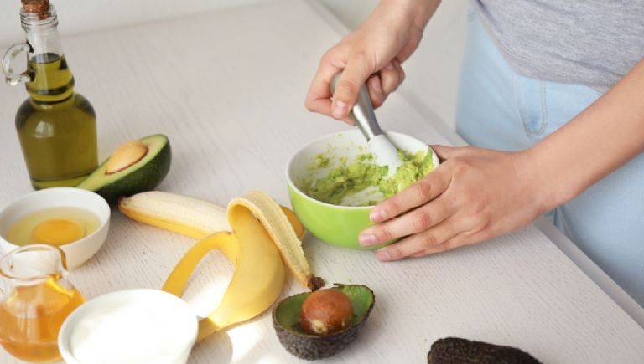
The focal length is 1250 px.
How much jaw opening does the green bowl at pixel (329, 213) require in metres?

Roughly 0.11 m

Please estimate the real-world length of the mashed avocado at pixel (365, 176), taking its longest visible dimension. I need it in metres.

Roughly 0.12 m

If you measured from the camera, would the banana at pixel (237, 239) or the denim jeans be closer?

The banana

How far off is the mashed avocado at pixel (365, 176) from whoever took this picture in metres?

Roughly 1.20 m

